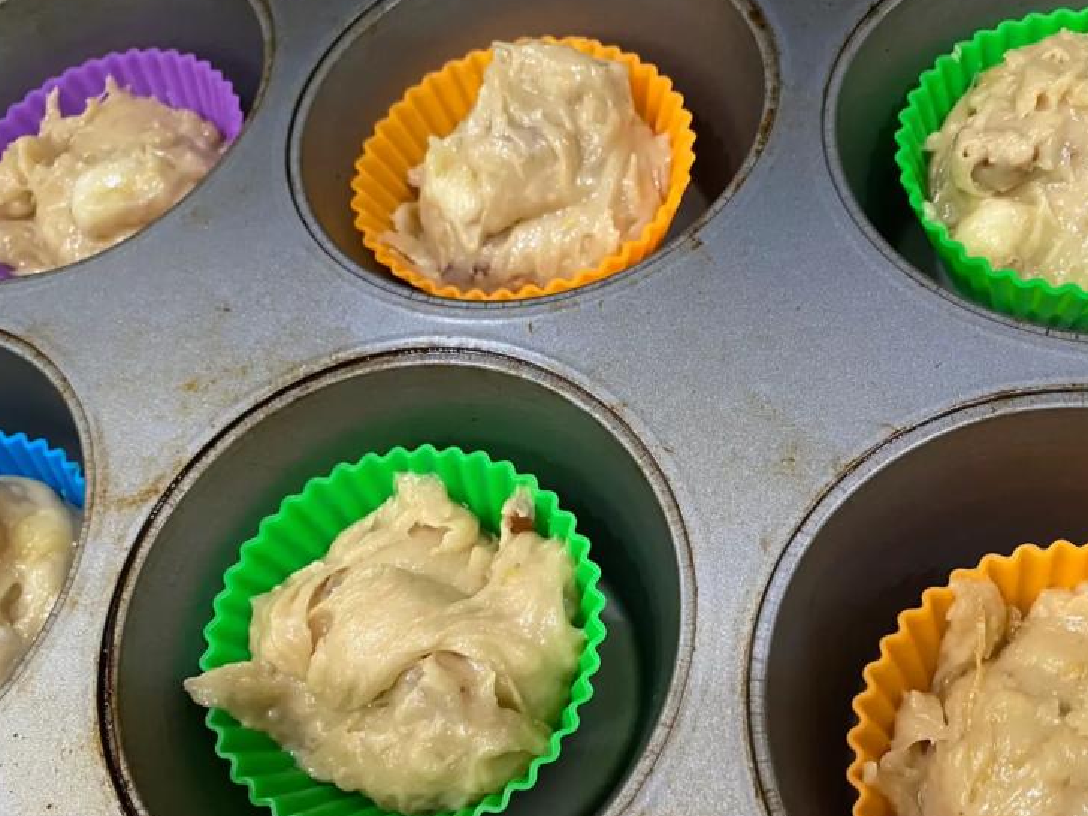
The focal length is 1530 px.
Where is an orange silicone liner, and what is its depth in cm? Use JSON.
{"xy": [455, 106], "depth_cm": 30.3}
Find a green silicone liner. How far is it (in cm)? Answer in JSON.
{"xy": [310, 544], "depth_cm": 26.3}
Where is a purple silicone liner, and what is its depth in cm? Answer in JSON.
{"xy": [75, 94], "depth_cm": 32.0}
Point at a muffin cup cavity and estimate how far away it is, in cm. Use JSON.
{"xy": [235, 511], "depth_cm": 25.8}
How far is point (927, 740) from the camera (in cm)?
22.7
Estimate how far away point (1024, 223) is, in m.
0.257
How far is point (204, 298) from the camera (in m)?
0.265
